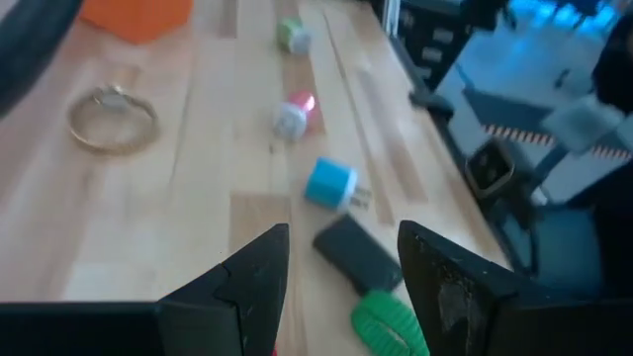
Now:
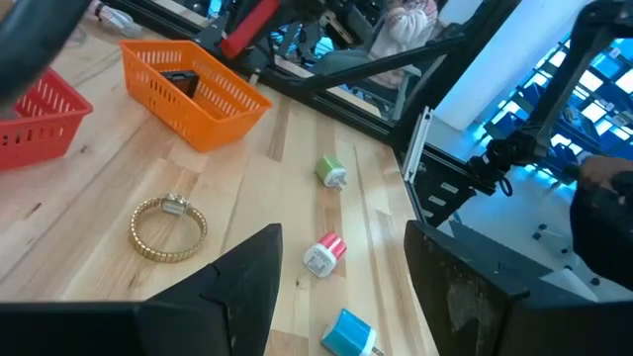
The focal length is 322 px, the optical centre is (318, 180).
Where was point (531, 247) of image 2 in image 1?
[553, 96]
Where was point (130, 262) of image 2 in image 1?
[78, 161]
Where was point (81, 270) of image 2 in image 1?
[26, 176]
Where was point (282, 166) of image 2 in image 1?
[237, 42]
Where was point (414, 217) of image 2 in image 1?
[401, 67]
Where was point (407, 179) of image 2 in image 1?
[390, 33]
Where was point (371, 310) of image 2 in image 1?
[358, 161]
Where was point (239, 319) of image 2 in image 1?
on the gripper
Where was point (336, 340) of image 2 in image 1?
[317, 189]
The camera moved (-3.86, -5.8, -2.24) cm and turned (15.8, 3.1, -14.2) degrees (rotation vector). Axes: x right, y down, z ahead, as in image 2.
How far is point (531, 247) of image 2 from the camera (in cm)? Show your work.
In image 1: (553, 96)
Lens distortion: small
Without the rotation = (553, 96) rotated by (-15.8, -3.1, 14.2) degrees = (528, 242)
Disparity in y = 242 - 247 = -5 px, too small to triangulate
Depth: about 292.7 cm
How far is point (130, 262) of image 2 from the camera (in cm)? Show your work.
In image 1: (78, 161)
Lens distortion: small
Without the rotation = (78, 161) rotated by (-15.8, -3.1, 14.2) degrees = (52, 187)
Disparity in x = 52 - 130 = -78 px
Pixels from centre = 52 - 318 = -266 px
Depth = (focal length * move right - pixels from centre * move ahead) / disparity = (322 * (-3.86) - (-266) * (-2.24)) / (-78) = (-1242.92 - 595.84) / (-78) = -1838.76 / (-78) = 23.6 cm
